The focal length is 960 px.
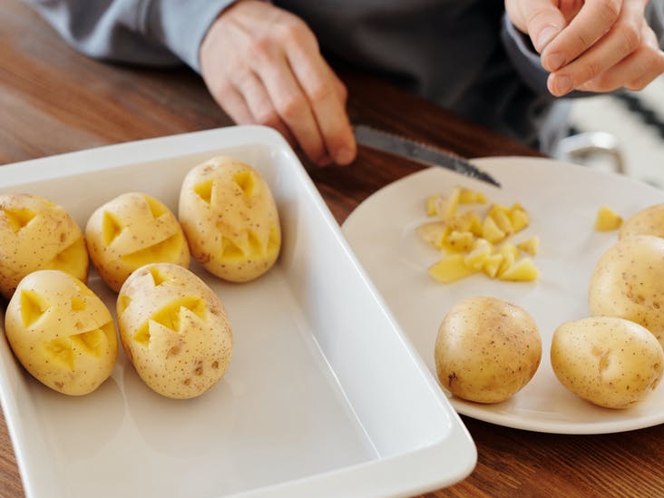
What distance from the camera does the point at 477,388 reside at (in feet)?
2.21

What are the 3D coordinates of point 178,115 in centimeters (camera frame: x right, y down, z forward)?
(-16, -14, 100)

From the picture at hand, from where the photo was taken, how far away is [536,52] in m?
0.97

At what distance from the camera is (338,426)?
681mm

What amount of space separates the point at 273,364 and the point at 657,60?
42 cm

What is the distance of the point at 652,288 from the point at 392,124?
1.17ft

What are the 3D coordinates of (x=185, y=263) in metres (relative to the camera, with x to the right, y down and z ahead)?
(-0.12, 0.01, 0.76)

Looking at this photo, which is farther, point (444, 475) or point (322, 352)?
point (322, 352)

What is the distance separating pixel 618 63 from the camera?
2.76ft

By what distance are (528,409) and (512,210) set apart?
0.26 meters

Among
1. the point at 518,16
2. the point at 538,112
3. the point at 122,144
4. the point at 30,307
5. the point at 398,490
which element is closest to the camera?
the point at 398,490

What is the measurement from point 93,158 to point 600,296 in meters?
0.42

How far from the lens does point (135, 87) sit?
1.03m

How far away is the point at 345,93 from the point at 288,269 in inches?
9.9

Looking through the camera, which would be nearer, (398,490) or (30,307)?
(398,490)

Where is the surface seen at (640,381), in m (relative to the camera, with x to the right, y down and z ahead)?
(0.21, 0.09, 0.68)

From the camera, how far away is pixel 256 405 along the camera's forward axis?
0.69 metres

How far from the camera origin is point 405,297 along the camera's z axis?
81cm

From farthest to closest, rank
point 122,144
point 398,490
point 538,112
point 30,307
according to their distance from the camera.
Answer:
point 538,112 → point 122,144 → point 30,307 → point 398,490

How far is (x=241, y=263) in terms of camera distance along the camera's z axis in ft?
2.51

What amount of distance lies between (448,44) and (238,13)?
1.05ft

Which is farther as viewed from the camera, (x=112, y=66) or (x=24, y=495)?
(x=112, y=66)

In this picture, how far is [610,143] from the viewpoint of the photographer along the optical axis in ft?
4.24
